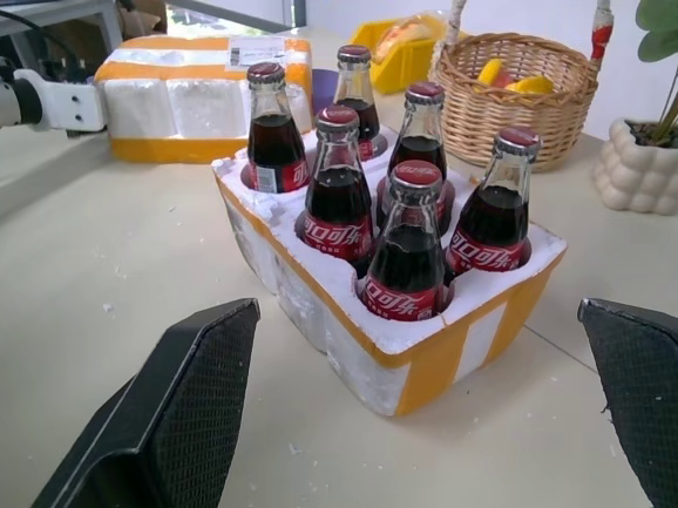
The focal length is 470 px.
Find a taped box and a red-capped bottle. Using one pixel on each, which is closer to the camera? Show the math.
Taped box: at (397, 364), depth ≈ 27.8 cm
Red-capped bottle: at (279, 170), depth ≈ 37.6 cm
Depths: 27.8 < 37.6
Closer: taped box
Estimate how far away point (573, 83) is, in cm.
60.4
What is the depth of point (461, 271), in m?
0.331
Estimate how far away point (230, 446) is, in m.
0.082
